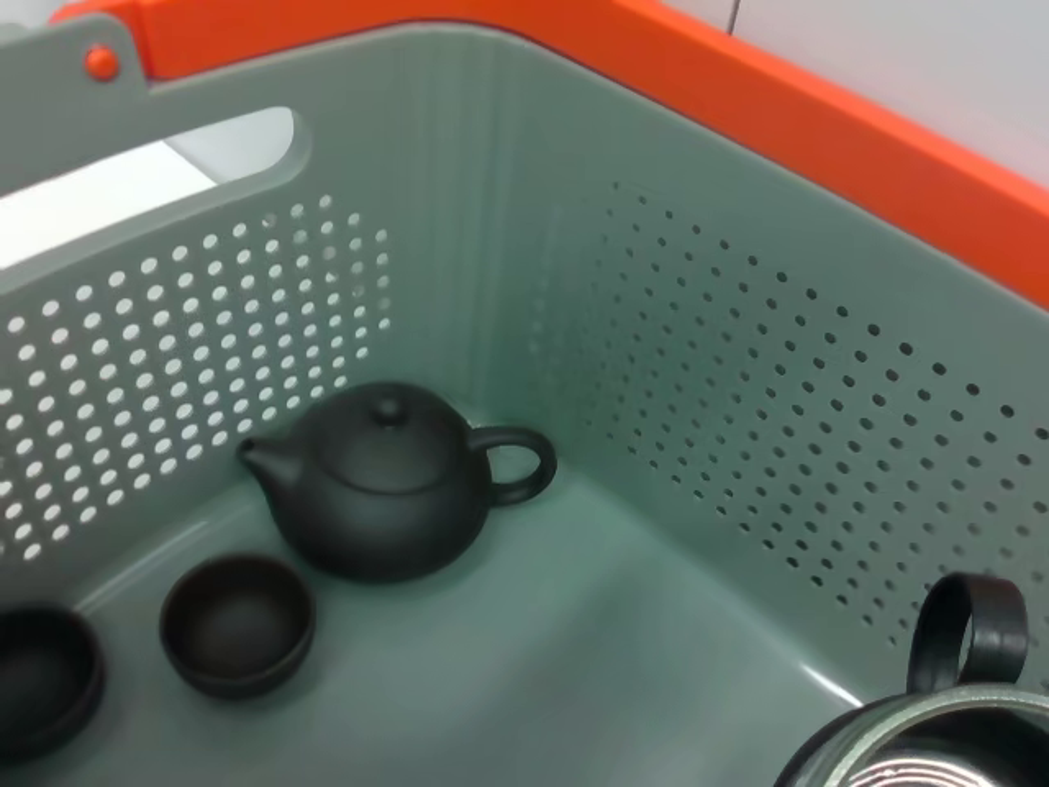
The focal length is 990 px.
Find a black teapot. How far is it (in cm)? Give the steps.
Position in the image: (381, 491)
Endpoints: (283, 534), (492, 428)
Apparent span = sqrt((492 - 283)**2 + (534 - 428)**2) = 234 px
True span ~ 8.2 cm
Distance = focal length * true span / apparent span = 990 * 8.2 / 234 = 34.7 cm
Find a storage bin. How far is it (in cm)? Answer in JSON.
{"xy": [617, 230], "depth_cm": 32.1}
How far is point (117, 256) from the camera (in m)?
0.285
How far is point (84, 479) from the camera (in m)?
0.318
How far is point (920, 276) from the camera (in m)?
0.261
